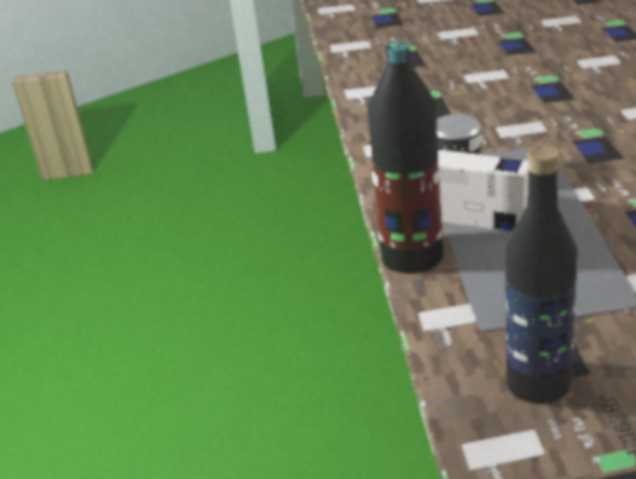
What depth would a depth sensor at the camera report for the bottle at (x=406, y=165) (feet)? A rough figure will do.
4 feet
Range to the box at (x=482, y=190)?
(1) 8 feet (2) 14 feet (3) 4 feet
3
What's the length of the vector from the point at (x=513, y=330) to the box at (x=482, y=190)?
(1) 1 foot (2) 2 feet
1
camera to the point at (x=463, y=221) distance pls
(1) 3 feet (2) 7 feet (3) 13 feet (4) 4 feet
4
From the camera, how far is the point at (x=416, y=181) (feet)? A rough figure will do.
4 feet
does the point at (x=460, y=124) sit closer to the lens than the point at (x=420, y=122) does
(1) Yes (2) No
2
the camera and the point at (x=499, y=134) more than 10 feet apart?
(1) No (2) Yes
1
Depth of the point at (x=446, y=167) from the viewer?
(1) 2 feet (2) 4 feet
2
